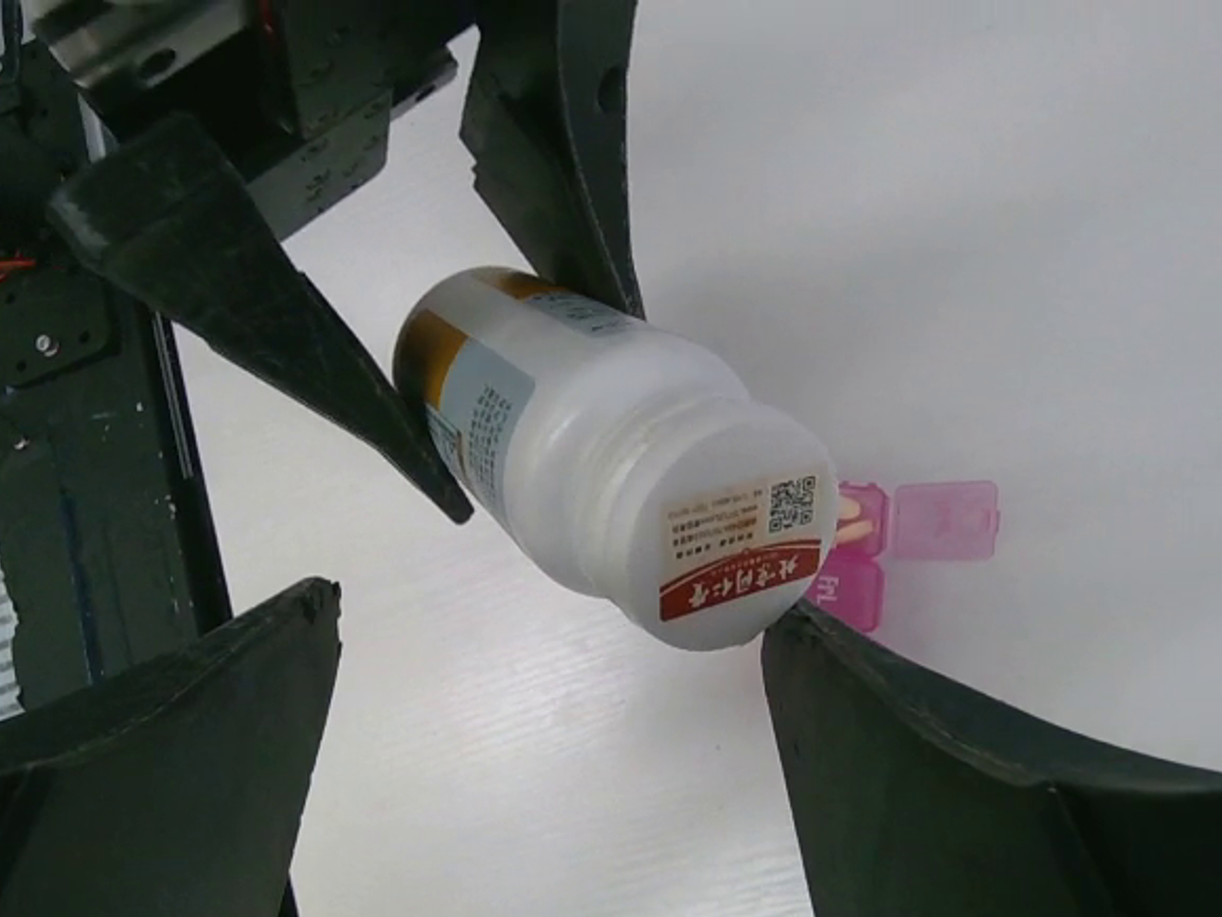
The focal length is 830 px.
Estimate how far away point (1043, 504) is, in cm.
31.5
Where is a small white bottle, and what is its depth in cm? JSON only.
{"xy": [664, 494], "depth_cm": 11.7}
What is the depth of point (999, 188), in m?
0.337
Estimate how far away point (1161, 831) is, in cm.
4.9
